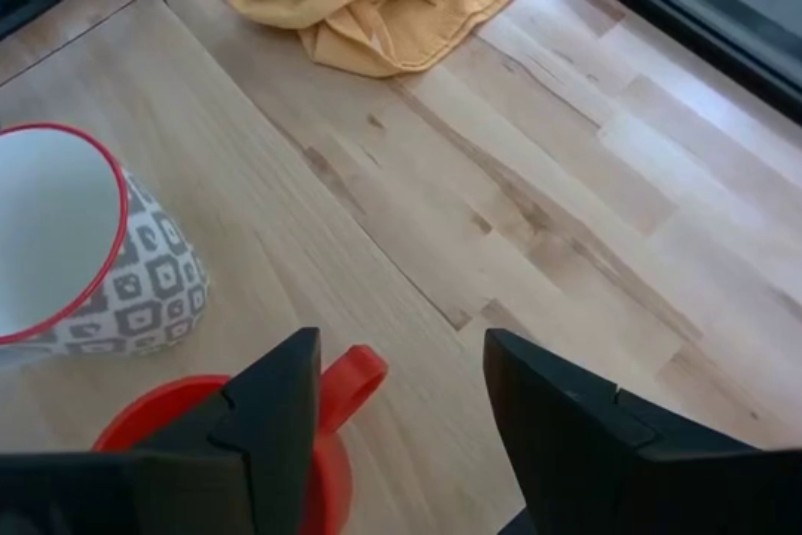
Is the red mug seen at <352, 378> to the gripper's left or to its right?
left
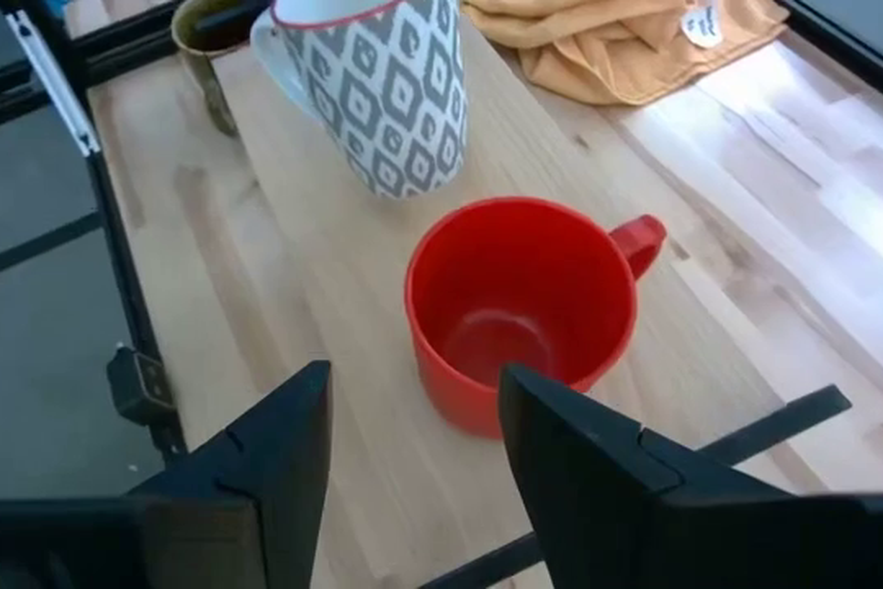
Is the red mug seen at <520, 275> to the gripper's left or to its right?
right
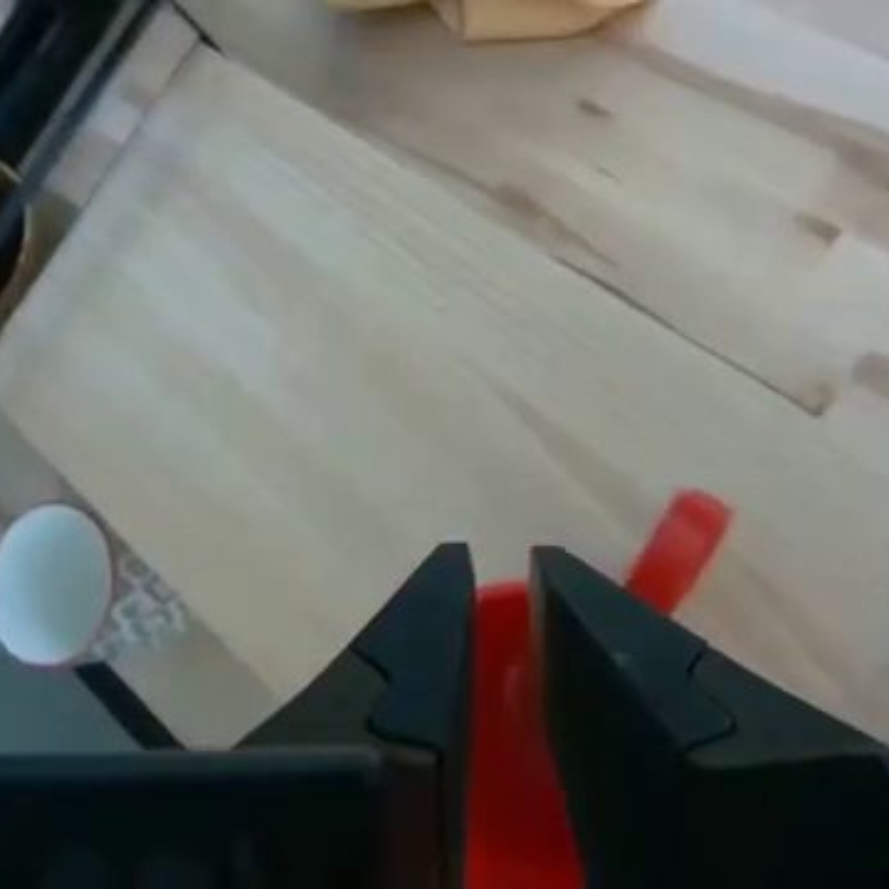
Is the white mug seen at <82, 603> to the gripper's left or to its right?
left
